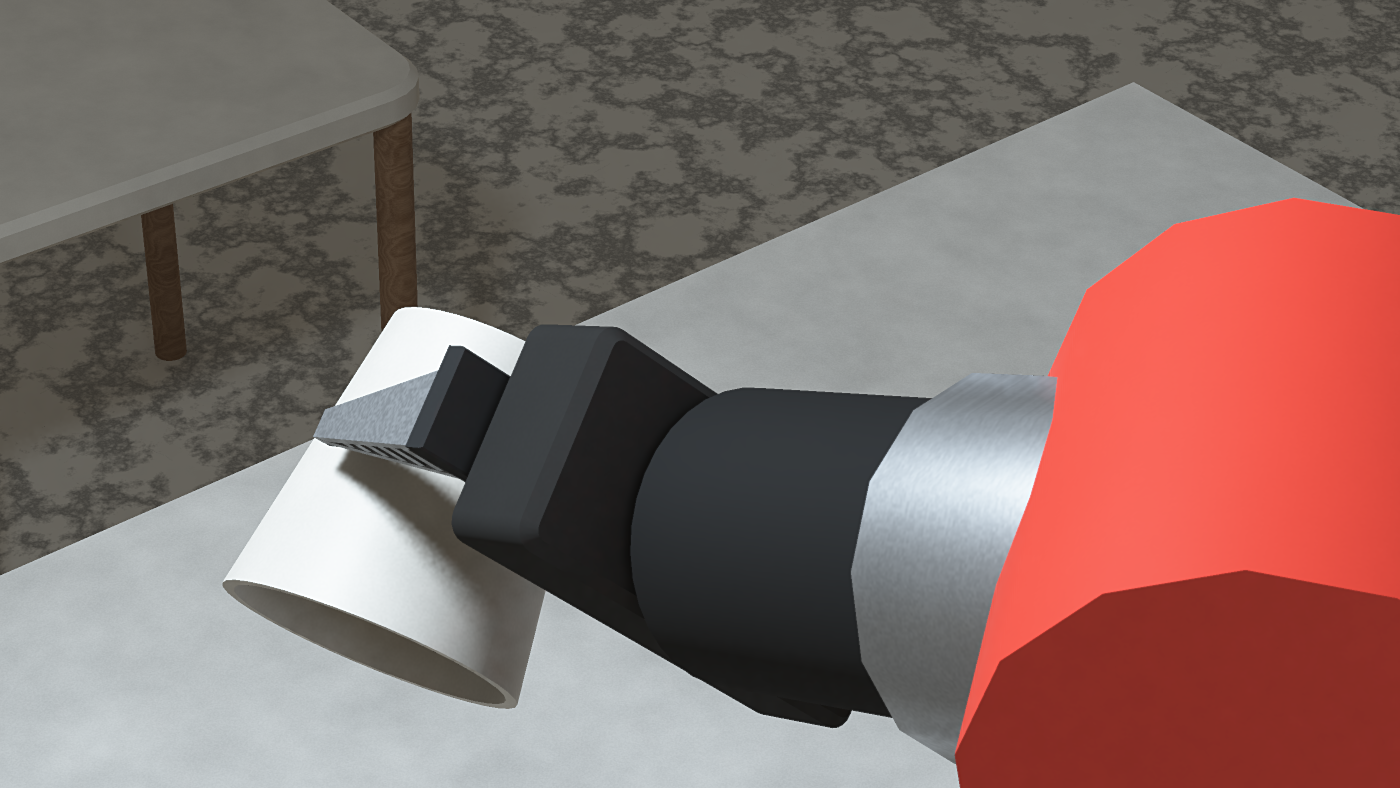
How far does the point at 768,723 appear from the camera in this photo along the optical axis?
1.096m

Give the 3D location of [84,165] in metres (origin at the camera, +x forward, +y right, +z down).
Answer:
(1.819, -0.412, -0.153)

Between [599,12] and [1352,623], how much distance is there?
102.78 inches

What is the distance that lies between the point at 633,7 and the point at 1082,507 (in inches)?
101.57

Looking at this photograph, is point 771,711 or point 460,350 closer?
point 460,350

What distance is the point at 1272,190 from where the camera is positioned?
143.8cm

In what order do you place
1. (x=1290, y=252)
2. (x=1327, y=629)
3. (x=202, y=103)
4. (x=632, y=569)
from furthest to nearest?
(x=202, y=103) → (x=632, y=569) → (x=1290, y=252) → (x=1327, y=629)

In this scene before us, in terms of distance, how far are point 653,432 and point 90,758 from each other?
565 mm

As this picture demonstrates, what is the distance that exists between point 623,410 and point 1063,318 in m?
0.798

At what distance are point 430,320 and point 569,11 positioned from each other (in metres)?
2.347

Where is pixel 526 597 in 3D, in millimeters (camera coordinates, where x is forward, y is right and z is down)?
(650, -41, 49)

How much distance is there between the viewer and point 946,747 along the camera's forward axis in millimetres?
511

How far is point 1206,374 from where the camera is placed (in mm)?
454

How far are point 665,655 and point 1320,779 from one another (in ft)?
0.674

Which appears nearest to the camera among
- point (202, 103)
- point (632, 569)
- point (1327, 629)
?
point (1327, 629)

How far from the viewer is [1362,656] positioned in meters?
0.410

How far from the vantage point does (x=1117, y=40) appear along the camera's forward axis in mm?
2960

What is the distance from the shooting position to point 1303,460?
1.404 ft

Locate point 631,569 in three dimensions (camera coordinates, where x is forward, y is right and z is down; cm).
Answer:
(56.6, -1.4, 3.6)

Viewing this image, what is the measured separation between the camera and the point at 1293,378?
1.462 feet

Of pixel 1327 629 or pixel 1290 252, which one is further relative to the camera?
pixel 1290 252

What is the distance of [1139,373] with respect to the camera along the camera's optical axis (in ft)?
1.521

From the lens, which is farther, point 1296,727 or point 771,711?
point 771,711
